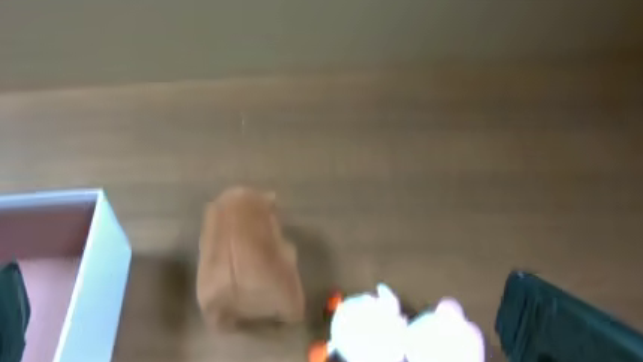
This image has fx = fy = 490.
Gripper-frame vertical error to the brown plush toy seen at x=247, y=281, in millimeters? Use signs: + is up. -189
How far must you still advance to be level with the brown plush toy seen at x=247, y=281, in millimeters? 198
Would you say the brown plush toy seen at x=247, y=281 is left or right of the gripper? left
